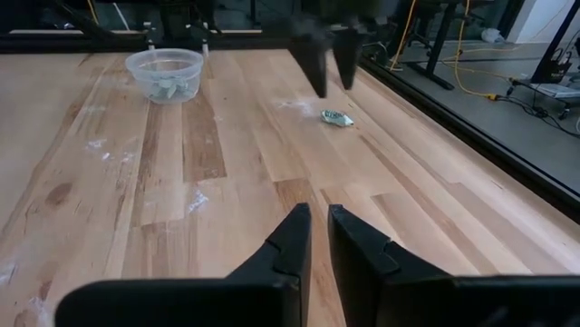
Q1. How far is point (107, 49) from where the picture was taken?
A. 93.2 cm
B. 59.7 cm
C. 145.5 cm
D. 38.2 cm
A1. B.

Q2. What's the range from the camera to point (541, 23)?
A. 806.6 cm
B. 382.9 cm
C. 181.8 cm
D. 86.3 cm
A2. B.

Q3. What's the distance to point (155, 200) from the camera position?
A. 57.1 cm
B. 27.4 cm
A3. B.

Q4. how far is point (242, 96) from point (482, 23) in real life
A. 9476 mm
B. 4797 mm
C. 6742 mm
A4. B.

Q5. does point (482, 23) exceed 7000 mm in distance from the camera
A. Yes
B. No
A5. B.

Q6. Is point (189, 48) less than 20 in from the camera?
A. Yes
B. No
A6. B.

